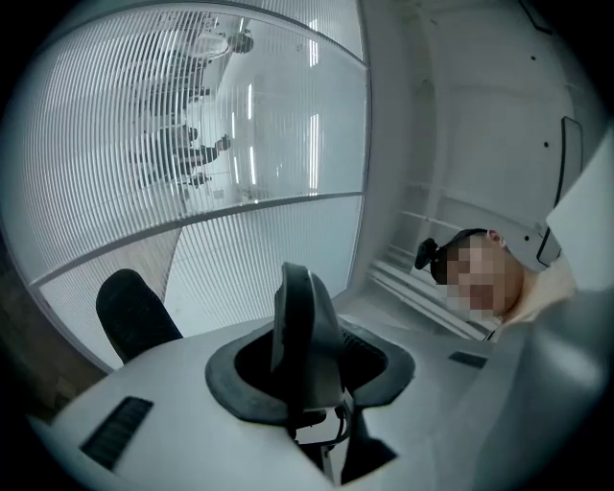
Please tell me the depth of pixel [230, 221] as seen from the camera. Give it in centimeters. 61
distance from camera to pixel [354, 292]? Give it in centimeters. 183
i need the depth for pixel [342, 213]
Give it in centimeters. 109
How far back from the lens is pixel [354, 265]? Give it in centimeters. 150
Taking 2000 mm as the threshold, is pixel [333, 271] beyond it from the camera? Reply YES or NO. NO
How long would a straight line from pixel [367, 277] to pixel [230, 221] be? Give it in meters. 1.81
